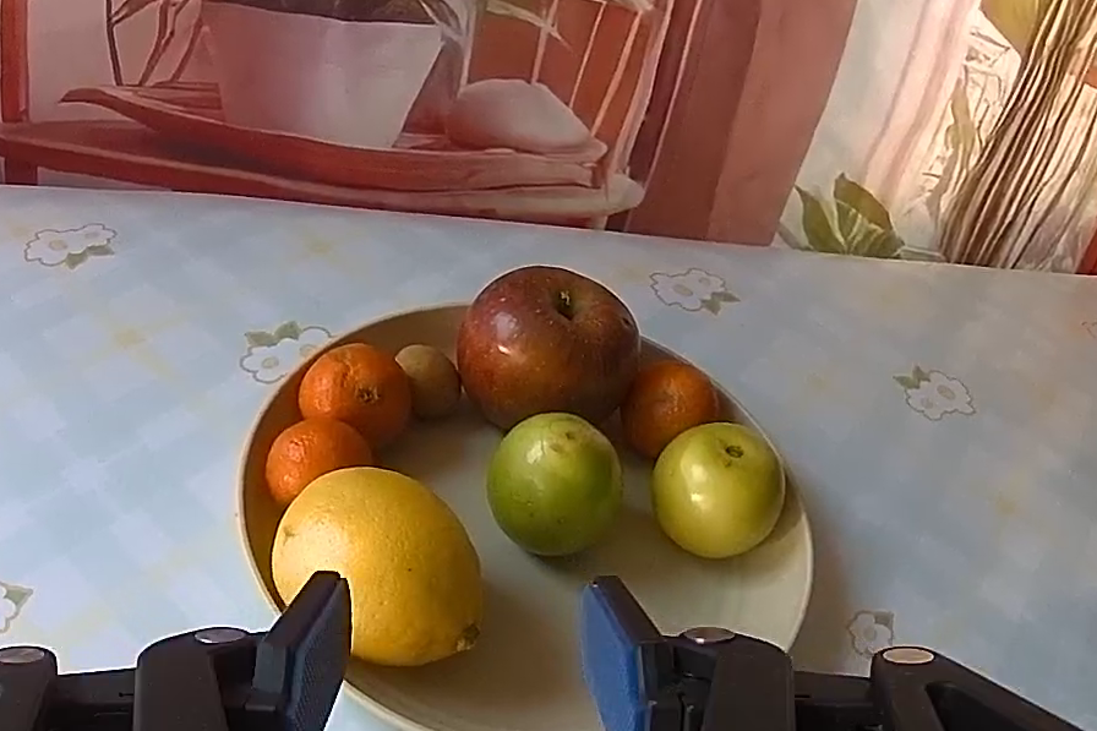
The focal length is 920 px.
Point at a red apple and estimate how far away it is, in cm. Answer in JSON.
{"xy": [545, 342], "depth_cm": 31.6}
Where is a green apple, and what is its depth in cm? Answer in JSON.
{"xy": [552, 475], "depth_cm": 28.3}
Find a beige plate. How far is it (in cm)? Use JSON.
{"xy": [512, 702], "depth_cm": 26.7}
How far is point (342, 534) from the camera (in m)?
0.245
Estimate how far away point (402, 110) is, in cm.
53.5
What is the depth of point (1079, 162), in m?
0.576
